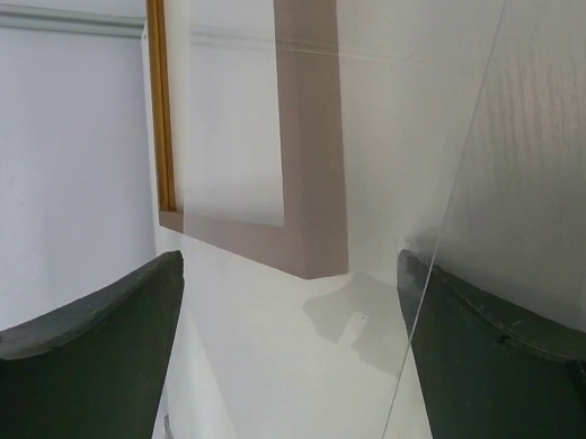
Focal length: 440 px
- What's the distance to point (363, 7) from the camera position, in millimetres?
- approx. 160 mm
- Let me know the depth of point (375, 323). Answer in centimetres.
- approx. 16.8 cm
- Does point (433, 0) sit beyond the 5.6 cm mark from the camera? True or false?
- true
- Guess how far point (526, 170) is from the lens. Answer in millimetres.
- approx. 105 mm
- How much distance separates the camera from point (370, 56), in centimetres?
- approx. 15.8 cm
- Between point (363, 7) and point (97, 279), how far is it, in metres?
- approx. 0.750 m
